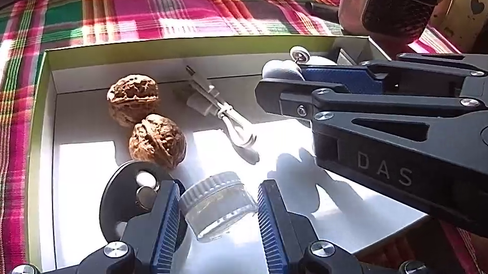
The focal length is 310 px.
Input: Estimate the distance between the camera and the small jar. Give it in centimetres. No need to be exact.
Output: 11 cm
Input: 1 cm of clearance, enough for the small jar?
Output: no
